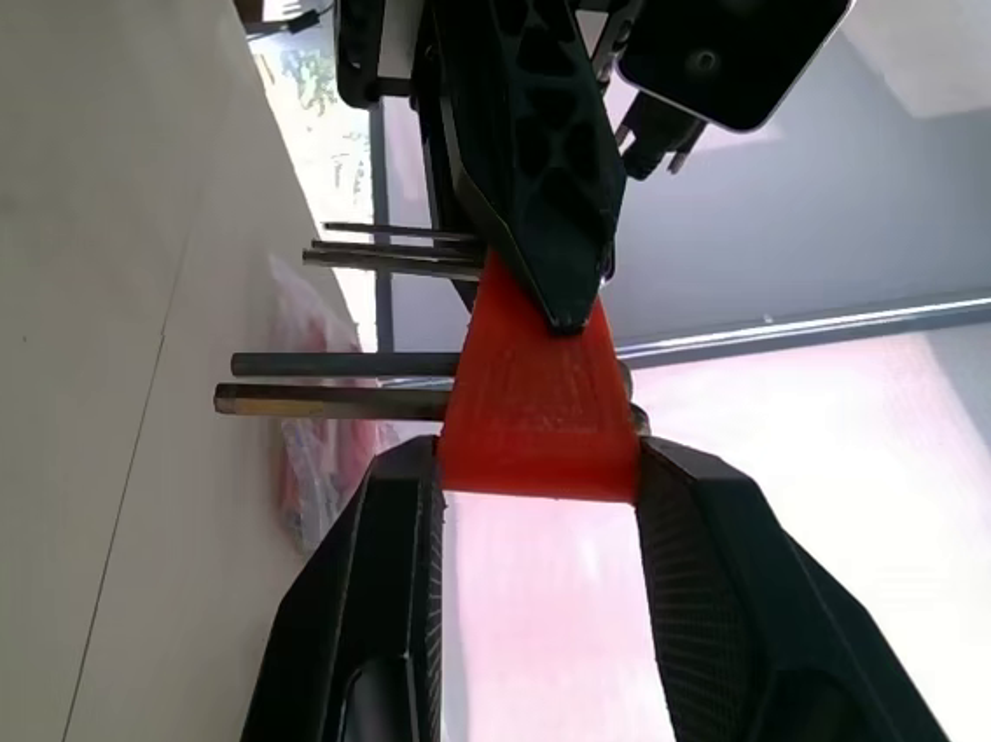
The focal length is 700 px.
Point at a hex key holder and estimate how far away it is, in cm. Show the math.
Location: (539, 404)
Edges: (457, 370), (622, 383)
Apparent size = sqrt((622 - 457)**2 + (383 - 370)**2) = 166 px
True size ~ 2.4 cm
Distance from the camera = focal length * true size / apparent size = 700 * 2.4 / 166 = 10.1 cm
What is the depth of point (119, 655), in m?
0.318
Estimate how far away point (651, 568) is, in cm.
8.8
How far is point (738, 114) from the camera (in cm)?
15.0
